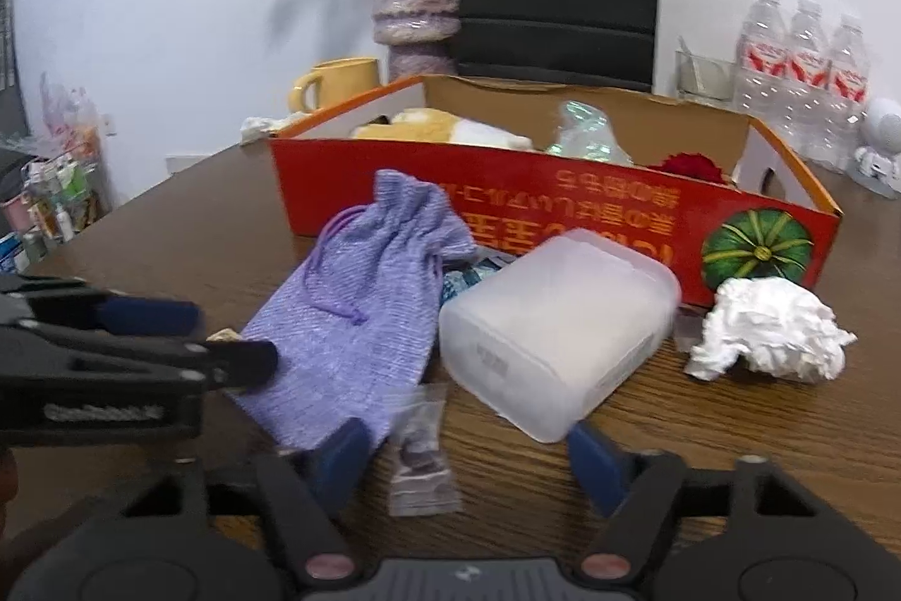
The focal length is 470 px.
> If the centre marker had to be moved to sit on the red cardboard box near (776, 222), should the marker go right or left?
right
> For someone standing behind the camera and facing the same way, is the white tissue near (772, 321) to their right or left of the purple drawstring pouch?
right
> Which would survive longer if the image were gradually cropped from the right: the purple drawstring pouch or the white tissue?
the purple drawstring pouch
